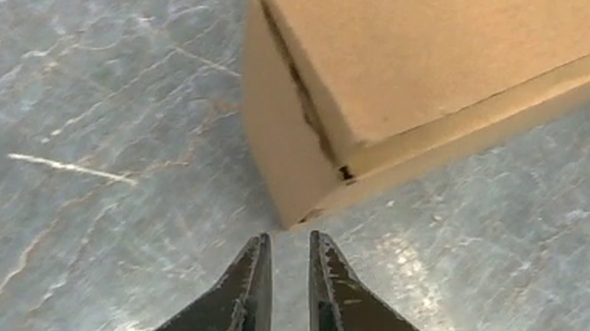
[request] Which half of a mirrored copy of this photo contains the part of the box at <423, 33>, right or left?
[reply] Left
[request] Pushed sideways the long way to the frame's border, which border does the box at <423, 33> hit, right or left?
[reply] Left
